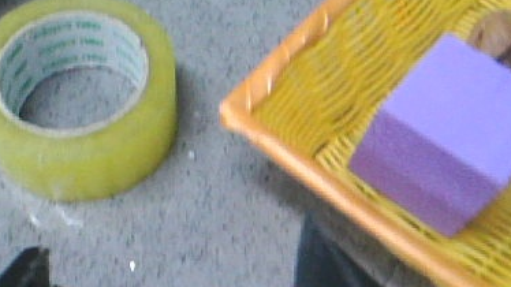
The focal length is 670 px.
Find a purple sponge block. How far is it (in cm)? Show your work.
Position in the image: (455, 130)
Opposite edges: (401, 206), (502, 63)
Size in the image = √((502 − 401)² + (206 − 63)²) = 175 px
Actual size ≈ 8.1 cm
Depth = focal length × actual size / size in the image = 670 × 8.1 / 175 = 31.0 cm
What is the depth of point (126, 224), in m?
0.35
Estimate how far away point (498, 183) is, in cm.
27.9
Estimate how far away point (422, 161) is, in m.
0.30
